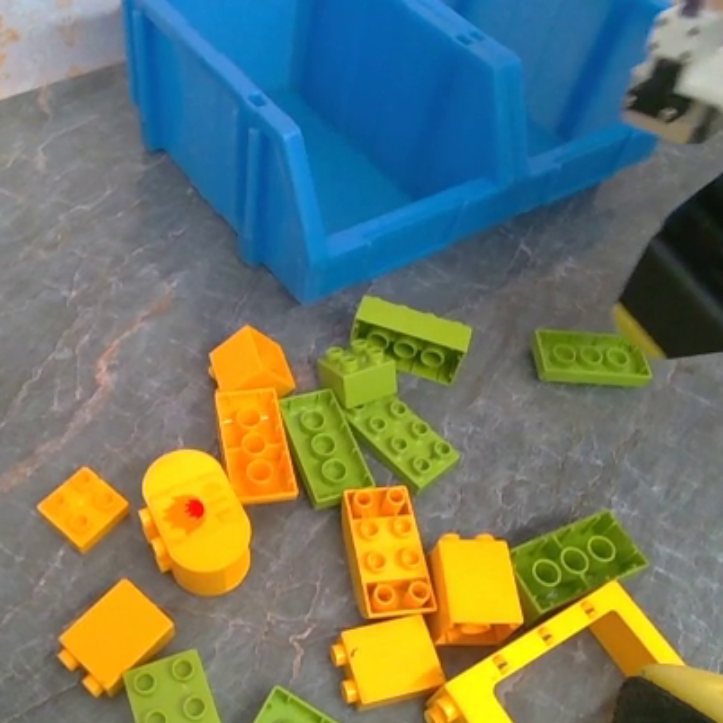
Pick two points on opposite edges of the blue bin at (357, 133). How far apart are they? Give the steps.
Real size ~ 33.1 cm
Edges: (168, 151), (651, 151)
Size in pixels = 651 - 168 = 483 px
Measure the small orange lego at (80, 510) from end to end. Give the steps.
Real size ~ 3.0 cm
Edges: (61, 530), (107, 484)
Size in pixels = sqrt((107 - 61)**2 + (530 - 484)**2) = 65 px
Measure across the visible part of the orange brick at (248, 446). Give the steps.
Real size ~ 3.2 cm
Edges: (224, 452), (285, 438)
Size in pixels = sqrt((285 - 224)**2 + (452 - 438)**2) = 63 px
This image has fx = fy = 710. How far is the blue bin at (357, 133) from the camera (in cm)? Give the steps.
Distance from the camera = focal length * real size / size in pixels = 710 * 33.1 / 483 = 48.7 cm
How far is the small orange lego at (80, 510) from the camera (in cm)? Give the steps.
Distance from the camera = focal length * real size / size in pixels = 710 * 3.0 / 65 = 32.8 cm
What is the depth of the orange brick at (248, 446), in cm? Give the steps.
Distance from the camera = focal length * real size / size in pixels = 710 * 3.2 / 63 = 36.1 cm
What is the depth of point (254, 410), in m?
0.365
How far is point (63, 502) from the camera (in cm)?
34.0
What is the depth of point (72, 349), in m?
0.405
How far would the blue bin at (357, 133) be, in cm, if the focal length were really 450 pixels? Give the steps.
Distance from the camera = focal length * real size / size in pixels = 450 * 33.1 / 483 = 30.8 cm
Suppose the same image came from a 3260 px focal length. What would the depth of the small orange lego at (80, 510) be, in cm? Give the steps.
Distance from the camera = focal length * real size / size in pixels = 3260 * 3.0 / 65 = 150.5 cm
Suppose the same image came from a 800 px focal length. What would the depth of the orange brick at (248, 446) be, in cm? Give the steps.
Distance from the camera = focal length * real size / size in pixels = 800 * 3.2 / 63 = 40.6 cm
